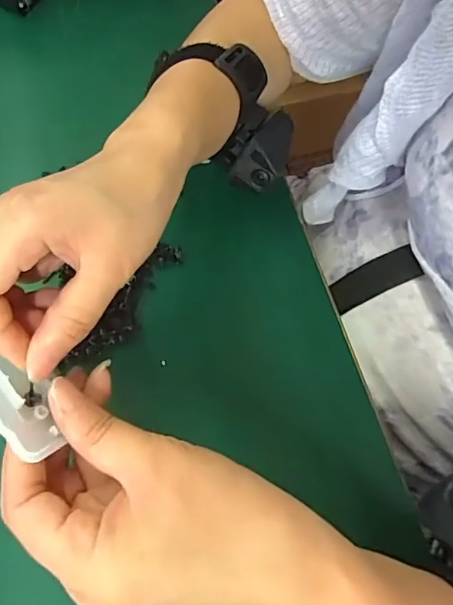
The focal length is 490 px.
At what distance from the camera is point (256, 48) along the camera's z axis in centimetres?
29.5

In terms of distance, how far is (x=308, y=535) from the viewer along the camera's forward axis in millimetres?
200

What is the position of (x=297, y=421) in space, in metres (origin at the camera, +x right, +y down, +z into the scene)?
(0.034, 0.062, 0.312)

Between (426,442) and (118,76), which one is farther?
(118,76)

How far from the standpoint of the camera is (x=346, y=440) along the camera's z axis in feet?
1.007

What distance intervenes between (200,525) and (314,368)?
15.8 cm

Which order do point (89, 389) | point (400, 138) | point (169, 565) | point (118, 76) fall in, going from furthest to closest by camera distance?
1. point (118, 76)
2. point (400, 138)
3. point (89, 389)
4. point (169, 565)

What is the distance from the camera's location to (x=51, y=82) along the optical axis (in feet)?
1.368

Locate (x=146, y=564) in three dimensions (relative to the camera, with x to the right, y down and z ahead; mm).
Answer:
(-30, 83, 177)

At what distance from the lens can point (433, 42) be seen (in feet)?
0.784

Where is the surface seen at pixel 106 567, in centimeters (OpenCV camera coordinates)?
(-4.3, 8.4, 17.5)

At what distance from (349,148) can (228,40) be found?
105mm

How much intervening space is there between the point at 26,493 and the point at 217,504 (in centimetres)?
7.1

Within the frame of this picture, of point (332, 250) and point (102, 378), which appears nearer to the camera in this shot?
point (102, 378)

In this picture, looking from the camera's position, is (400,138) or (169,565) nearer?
(169,565)

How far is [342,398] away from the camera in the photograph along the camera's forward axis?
31.9 centimetres

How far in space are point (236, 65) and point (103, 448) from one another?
0.219 metres

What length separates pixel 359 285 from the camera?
37.1 cm

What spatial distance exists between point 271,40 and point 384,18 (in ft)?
0.214

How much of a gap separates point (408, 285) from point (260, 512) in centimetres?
21.0

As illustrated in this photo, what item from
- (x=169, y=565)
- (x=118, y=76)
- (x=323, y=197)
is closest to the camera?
(x=169, y=565)

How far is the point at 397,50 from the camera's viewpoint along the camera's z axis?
10.82 inches

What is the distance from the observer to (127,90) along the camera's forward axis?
44.9 centimetres
